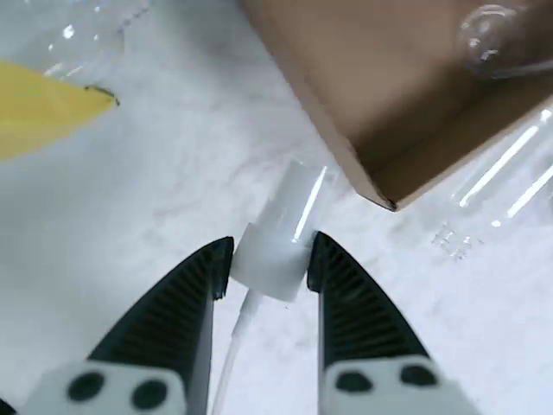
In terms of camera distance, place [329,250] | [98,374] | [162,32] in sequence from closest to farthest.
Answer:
[98,374] < [329,250] < [162,32]

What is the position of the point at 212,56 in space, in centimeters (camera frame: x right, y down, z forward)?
(-3.9, -8.1, 21.0)

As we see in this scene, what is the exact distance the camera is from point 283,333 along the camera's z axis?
0.243m

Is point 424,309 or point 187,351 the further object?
point 424,309

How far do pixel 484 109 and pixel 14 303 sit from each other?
28.4cm

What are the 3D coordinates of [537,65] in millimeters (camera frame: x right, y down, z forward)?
(150, -85, 231)

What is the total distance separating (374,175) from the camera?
0.231 meters

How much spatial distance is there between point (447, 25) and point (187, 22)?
14.6 cm

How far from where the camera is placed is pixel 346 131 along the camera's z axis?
0.224m

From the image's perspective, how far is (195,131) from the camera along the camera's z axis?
0.212 metres

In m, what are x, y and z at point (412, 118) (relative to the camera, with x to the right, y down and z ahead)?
(0.076, -0.052, 0.230)

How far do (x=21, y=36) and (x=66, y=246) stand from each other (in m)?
0.110

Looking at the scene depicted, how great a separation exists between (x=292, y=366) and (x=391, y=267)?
89 mm

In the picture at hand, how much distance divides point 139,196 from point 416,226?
16.8 cm

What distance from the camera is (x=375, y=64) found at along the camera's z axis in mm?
223

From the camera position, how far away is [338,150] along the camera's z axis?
20.1 centimetres

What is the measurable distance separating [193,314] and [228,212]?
12.8 centimetres

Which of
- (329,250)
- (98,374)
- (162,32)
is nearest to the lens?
(98,374)

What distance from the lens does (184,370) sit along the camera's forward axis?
3.29 inches

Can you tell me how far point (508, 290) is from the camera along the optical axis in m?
0.266

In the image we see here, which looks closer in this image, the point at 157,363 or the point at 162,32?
the point at 157,363

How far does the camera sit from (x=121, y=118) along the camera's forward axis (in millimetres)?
208

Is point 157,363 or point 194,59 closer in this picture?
point 157,363
